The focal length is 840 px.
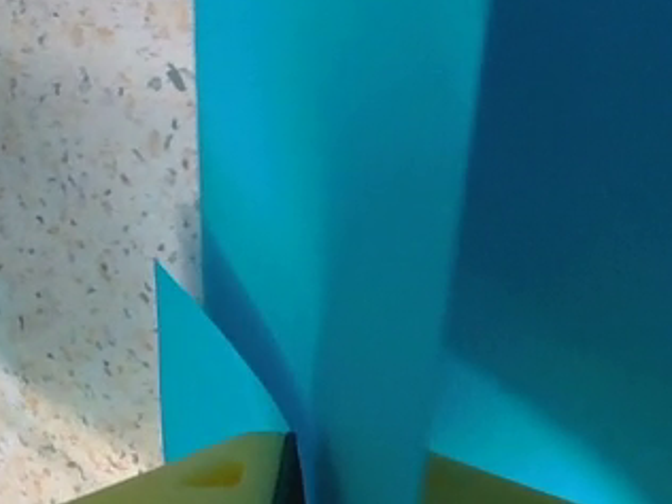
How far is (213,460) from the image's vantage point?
0.274 feet

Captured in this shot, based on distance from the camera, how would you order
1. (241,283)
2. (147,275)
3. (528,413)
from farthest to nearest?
(147,275), (241,283), (528,413)

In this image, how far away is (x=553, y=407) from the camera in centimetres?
9.2

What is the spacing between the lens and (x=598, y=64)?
0.238 ft

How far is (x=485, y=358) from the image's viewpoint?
0.304 feet

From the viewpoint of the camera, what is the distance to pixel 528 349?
3.54 inches

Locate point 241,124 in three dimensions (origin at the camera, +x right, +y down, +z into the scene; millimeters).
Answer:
(-14, -18, 118)

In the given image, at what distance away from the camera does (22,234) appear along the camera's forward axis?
18.8 cm

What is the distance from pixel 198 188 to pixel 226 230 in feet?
0.041

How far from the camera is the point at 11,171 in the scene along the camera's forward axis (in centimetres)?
18.1

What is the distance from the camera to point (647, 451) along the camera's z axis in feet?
0.296

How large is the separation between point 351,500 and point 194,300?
0.076 m

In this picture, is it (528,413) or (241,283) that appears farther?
(241,283)

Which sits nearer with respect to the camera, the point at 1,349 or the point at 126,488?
the point at 126,488

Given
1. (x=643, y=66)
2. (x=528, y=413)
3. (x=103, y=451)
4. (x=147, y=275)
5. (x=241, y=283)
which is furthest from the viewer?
(x=103, y=451)

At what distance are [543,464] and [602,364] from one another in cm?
1.6

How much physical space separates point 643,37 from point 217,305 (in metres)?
0.089

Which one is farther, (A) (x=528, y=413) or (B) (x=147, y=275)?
(B) (x=147, y=275)

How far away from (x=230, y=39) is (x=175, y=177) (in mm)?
35

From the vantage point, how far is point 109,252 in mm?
165

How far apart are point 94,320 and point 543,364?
0.115 m

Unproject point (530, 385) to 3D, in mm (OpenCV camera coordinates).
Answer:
(21, 14, 92)

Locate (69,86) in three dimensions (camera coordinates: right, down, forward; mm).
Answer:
(-51, -32, 155)
